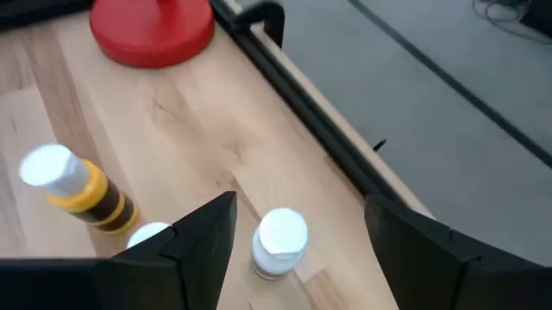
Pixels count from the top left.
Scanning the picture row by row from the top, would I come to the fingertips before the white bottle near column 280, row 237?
Yes.

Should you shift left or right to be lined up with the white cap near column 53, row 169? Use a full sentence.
The white cap near column 53, row 169 is positioned to the gripper's left.

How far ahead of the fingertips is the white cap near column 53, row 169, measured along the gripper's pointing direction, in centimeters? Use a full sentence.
The white cap near column 53, row 169 lies ahead of the gripper tips, along the gripper axis, by 5.0 centimeters.

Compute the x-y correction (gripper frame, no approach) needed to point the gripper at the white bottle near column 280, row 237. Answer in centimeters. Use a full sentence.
It's 0.8 centimeters to the left and 3.7 centimeters down in the gripper's frame.

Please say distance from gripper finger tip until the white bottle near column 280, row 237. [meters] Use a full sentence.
The gap from the gripper tips to the white bottle near column 280, row 237 is around 0.049 meters.

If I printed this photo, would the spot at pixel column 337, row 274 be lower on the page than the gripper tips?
Yes.

